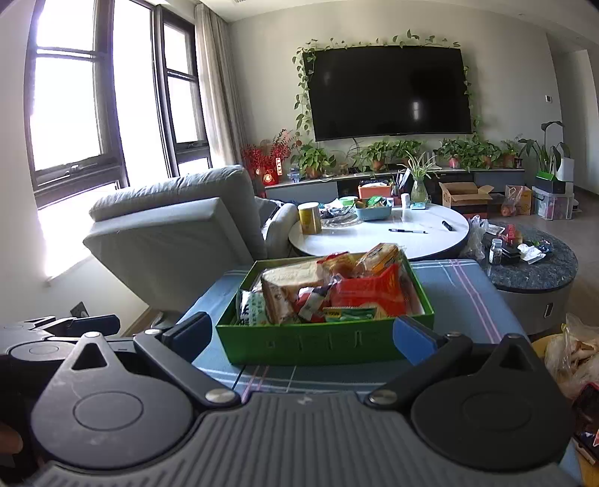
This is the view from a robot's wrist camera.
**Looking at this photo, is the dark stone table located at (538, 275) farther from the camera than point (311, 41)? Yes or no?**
No

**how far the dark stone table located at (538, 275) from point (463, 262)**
It's about 0.48 metres.

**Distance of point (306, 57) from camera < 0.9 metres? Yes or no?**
No

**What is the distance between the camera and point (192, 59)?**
Maybe 1.97 metres.

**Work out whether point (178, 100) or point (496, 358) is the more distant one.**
The farther one is point (178, 100).

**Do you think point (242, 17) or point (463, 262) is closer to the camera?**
Point (463, 262) is closer to the camera.

